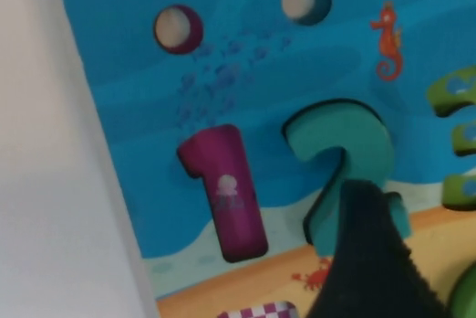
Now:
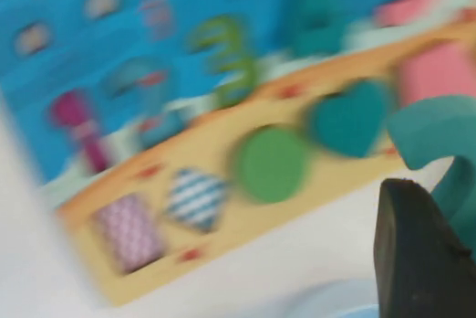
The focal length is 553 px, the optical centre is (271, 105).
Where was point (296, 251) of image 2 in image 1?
out of view
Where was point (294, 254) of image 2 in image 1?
out of view
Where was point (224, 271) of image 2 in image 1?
out of view
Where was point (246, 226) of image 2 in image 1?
out of view
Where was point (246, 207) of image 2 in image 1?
out of view
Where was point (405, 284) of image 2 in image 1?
on the gripper
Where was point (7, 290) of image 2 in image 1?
out of view
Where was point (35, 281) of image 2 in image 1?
out of view
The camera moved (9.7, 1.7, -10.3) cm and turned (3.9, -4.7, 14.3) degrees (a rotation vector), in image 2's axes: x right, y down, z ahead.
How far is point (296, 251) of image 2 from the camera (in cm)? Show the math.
In image 1: out of view, so can't triangulate
Depth ≈ 25.5 cm
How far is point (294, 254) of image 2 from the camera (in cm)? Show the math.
In image 1: out of view, so can't triangulate
Depth ≈ 25.5 cm
